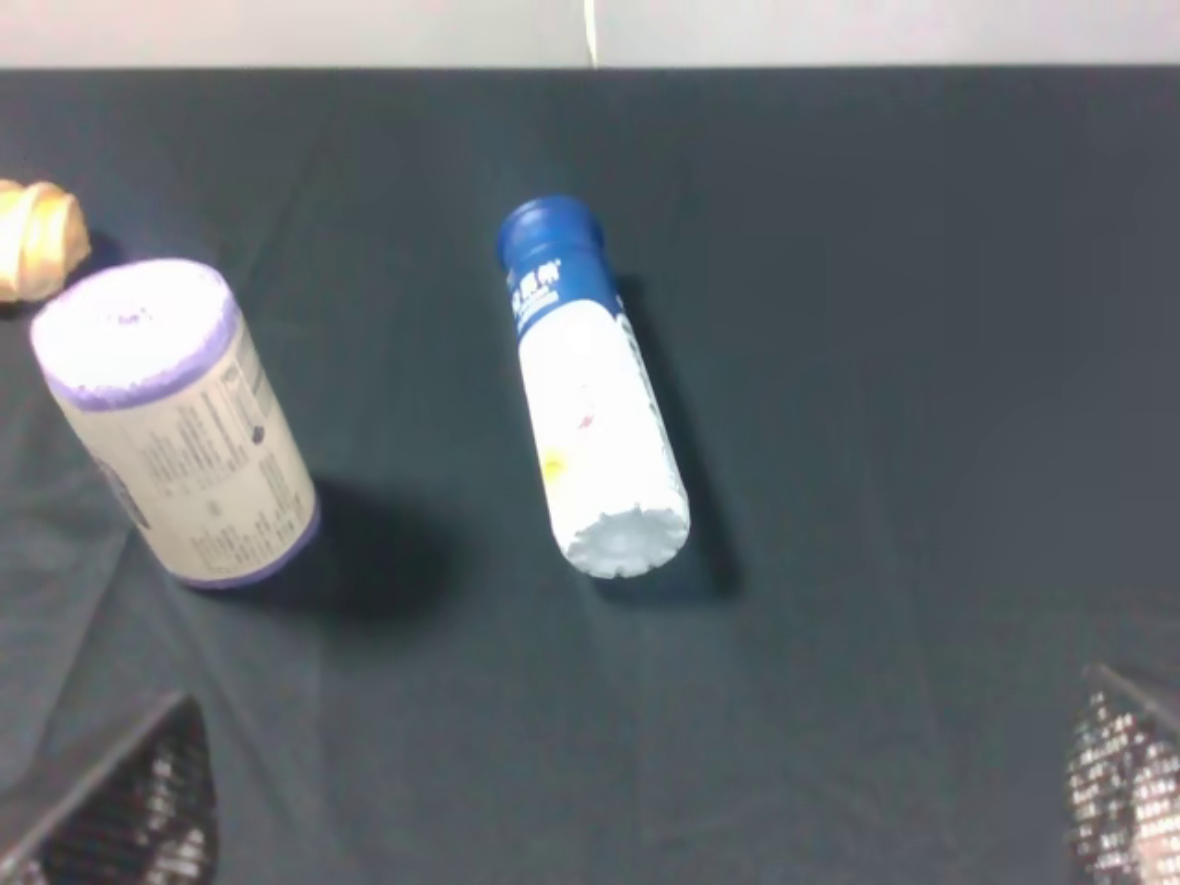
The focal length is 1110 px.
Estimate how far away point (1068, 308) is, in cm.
50.5
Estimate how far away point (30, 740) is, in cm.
38.9
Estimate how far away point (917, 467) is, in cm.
45.0
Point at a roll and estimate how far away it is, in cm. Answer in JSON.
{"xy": [176, 424], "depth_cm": 35.5}
